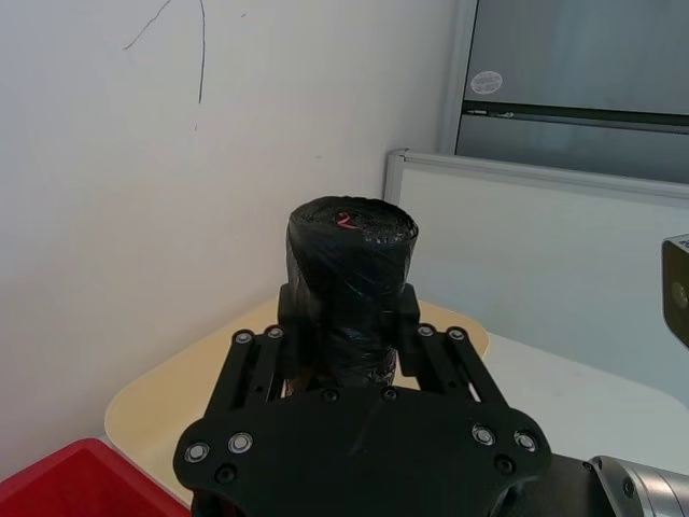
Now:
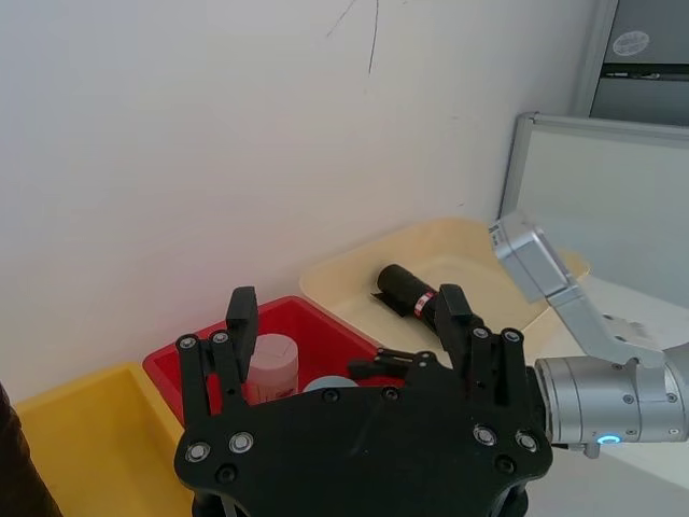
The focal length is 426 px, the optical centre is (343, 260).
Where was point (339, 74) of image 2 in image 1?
[153, 102]
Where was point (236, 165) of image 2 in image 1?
out of view
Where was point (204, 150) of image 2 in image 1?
out of view
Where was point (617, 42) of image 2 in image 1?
[474, 80]
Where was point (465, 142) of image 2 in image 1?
[333, 184]
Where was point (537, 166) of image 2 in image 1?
[411, 206]
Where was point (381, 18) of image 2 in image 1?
[211, 31]
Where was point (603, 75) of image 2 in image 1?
[464, 112]
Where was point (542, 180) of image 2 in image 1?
[417, 221]
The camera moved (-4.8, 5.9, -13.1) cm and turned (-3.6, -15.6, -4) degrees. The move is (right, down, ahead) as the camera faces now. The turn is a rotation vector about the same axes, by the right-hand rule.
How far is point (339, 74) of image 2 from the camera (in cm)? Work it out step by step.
In image 1: (153, 102)
Lens distortion: small
Without the rotation = (153, 102) rotated by (3.6, 15.6, 4) degrees = (288, 75)
Shift in x = 288 − 339 = -51 px
Pixels from centre = 288 − 343 = -55 px
Depth = (focal length × move right − pixels from centre × move ahead) / shift = (426 × (-4.8) − (-55) × (-13.1)) / (-51) = (-2044.8 − 720.5) / (-51) = -2765.3 / (-51) = 54.2 cm
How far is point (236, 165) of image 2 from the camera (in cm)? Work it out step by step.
In image 1: out of view, so can't triangulate
Depth ≈ 47.2 cm
